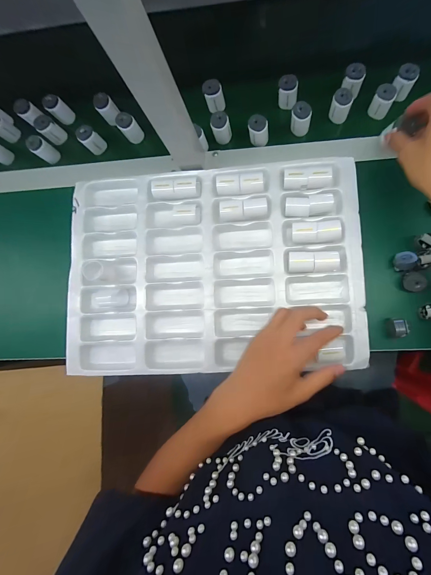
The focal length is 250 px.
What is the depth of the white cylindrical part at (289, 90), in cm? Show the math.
Endpoints: (288, 74), (287, 110)
True size ~ 5.9 cm
Size in the image = sqrt((288 - 287)**2 + (110 - 74)**2) = 36 px
Distance = focal length * true size / size in the image = 250 * 5.9 / 36 = 41.0 cm
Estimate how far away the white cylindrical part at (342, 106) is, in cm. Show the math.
Endpoints: (347, 88), (334, 123)
True size ~ 6.1 cm
Size in the image = sqrt((347 - 334)**2 + (123 - 88)**2) = 37 px
Distance = focal length * true size / size in the image = 250 * 6.1 / 37 = 41.2 cm
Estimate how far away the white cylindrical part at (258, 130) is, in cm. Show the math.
Endpoints: (257, 114), (259, 147)
True size ~ 5.4 cm
Size in the image = sqrt((259 - 257)**2 + (147 - 114)**2) = 33 px
Distance = focal length * true size / size in the image = 250 * 5.4 / 33 = 40.9 cm
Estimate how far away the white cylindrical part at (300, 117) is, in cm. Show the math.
Endpoints: (302, 101), (299, 137)
True size ~ 5.9 cm
Size in the image = sqrt((302 - 299)**2 + (137 - 101)**2) = 36 px
Distance = focal length * true size / size in the image = 250 * 5.9 / 36 = 41.0 cm
